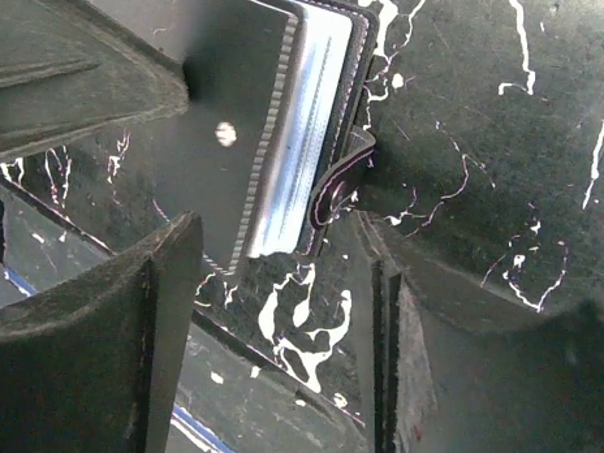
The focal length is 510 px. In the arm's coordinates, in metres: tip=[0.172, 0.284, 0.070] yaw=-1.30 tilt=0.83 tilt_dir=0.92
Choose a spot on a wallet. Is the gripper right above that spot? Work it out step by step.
Wallet: pixel (267, 151)
Where the gripper would land: (328, 191)
Error right in the picture ≈ -0.022 m
Error up in the picture ≈ 0.012 m
Picture right, in the arm's axes = (cos(yaw), sin(yaw)) = (cos(-1.30), sin(-1.30)) = (0.267, -0.964)
Picture up, in the arm's axes = (-sin(yaw), cos(yaw)) = (0.964, 0.267)
Move = error right × picture right + error up × picture up = -0.022 × (0.267, -0.964) + 0.012 × (0.964, 0.267) = (0.006, 0.024) m
Target = tip + move = (0.172, 0.284) + (0.006, 0.024) = (0.178, 0.308) m
Length of the move = √(0.006² + 0.024²) = 0.025 m
Lined up (within 0.02 m)? 0.025 ≥ 0.02, so no
